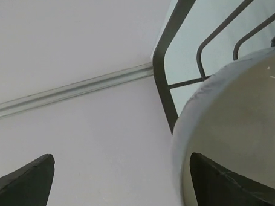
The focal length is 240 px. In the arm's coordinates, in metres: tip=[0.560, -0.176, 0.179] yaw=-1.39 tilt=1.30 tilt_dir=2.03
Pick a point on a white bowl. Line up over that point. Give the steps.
White bowl: pixel (249, 132)
Going straight down, the gripper lands at: (256, 117)
Error right in the picture ~ 0.007 m (as if seen from straight overhead; perspective puts the point's pixel left of the landing spot)
Error up in the picture ~ -0.005 m
Picture right, in the arm's axes = (cos(yaw), sin(yaw)) = (cos(-1.39), sin(-1.39)) = (0.180, -0.984)
Picture up, in the arm's axes = (-sin(yaw), cos(yaw)) = (0.984, 0.180)
Move = error right * picture right + error up * picture up = 0.007 * (0.180, -0.984) + (-0.005) * (0.984, 0.180) = (-0.004, -0.008) m
Goal = tip + move = (0.560, -0.176) + (-0.004, -0.008) = (0.556, -0.184) m
Length of the move = sqrt((-0.004)**2 + (-0.008)**2) = 0.009 m
Lined up to begin with (within 0.02 m)? 0.009 < 0.02, so yes
